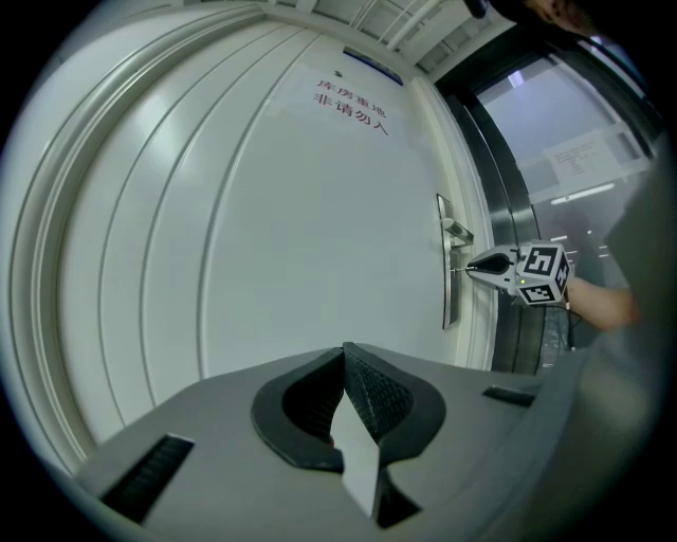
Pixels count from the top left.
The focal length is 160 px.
Q1. Verify: the white door @ 264,212 has smaller depth from the camera than pixel 454,217.
A1. yes

Q2. Estimate the distance between the camera and pixel 460,322. (Unit: centimetres)
A2. 34.3 centimeters

Q3. Depth of pixel 209,241 from the viewer, in centimetres?
A3. 14.8 centimeters

Q4. distance camera pixel 384,177
(Unit: centimetres)
A4. 27.5 centimeters

Q5. Depth estimate for pixel 198,259, please. (Unit: centimetres)
A5. 14.1 centimeters

Q6. Quick one: depth of pixel 453,293, in centimetres?
A6. 33.0 centimeters

Q7. If you stretched a string from pixel 198,259 straight to the white door @ 264,212, how long would it be, in centimetres?
A7. 9.6 centimeters

